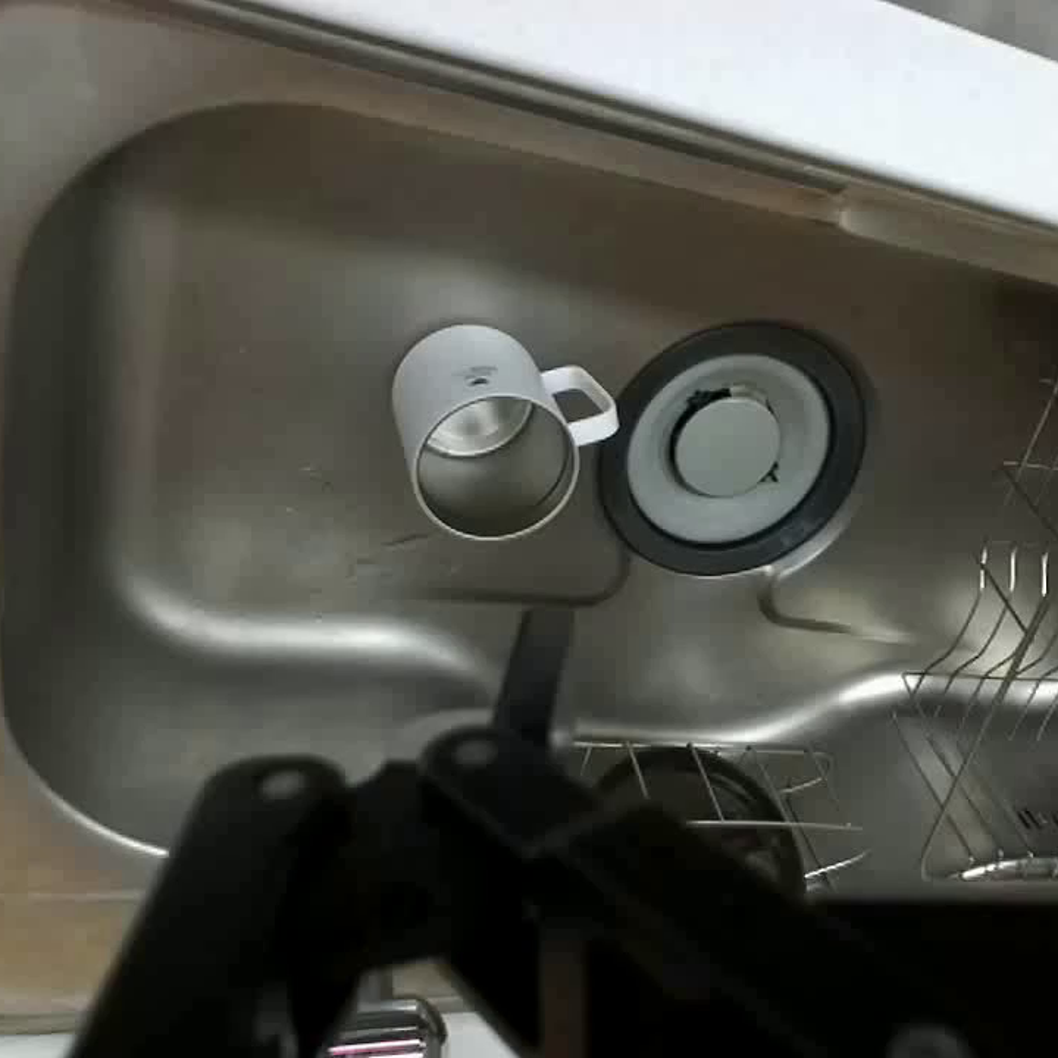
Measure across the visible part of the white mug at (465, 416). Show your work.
True span ≈ 11.7 cm
Edges: (397, 369), (572, 490)
Span in pixels = √((572 − 397)² + (490 − 369)²) = 213 px
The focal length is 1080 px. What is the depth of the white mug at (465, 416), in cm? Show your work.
Depth = focal length × true span ÷ span in pixels = 1080 × 11.7 ÷ 213 = 59.3 cm
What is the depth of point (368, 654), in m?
0.683
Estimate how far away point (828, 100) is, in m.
0.392
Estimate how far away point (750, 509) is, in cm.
75.7
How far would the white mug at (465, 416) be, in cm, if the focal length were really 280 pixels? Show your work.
Depth = focal length × true span ÷ span in pixels = 280 × 11.7 ÷ 213 = 15.4 cm
